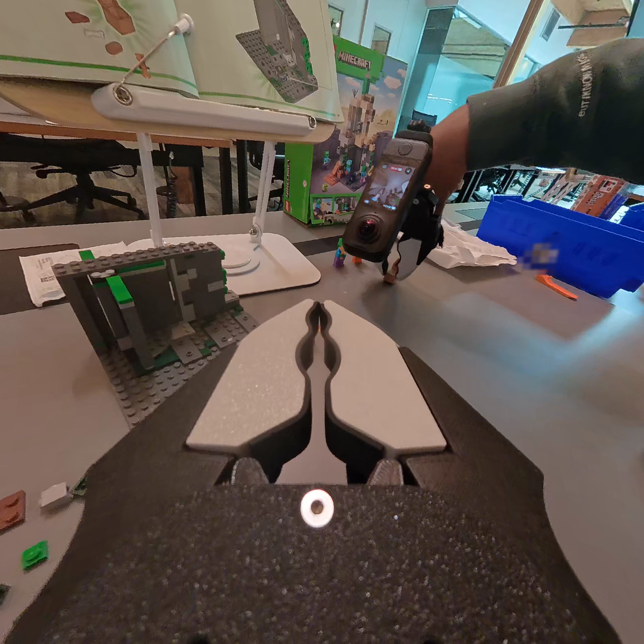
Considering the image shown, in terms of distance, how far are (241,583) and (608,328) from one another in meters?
0.568

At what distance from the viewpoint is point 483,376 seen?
279 millimetres

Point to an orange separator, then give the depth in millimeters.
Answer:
(555, 286), 475 millimeters

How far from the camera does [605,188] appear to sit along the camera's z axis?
29.56 inches

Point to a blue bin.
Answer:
(557, 251)

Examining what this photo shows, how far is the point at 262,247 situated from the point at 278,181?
2.939m

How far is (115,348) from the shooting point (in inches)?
8.89

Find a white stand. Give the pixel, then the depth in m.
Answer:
(278, 268), 0.376 m

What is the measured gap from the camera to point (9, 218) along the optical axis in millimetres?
1740

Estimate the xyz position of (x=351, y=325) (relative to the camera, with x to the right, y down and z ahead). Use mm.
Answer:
(12, 1, 107)

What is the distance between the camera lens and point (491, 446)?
2.53 inches

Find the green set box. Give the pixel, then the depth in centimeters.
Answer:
[341, 157], 48.9 centimeters

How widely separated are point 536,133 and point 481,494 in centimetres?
31.7

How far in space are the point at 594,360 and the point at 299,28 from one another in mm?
513

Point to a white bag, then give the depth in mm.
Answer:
(467, 252), 442 mm

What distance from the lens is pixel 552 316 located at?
40.2 cm

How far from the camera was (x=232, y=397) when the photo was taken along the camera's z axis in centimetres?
7.5

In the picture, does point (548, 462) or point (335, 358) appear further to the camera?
point (548, 462)

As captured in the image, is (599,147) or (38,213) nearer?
(599,147)

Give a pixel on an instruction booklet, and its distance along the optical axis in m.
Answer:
(209, 52), 0.233 m

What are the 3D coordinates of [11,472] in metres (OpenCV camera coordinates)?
(-0.177, 0.086, 0.154)

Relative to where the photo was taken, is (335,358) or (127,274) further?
(127,274)

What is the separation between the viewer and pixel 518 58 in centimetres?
390.2
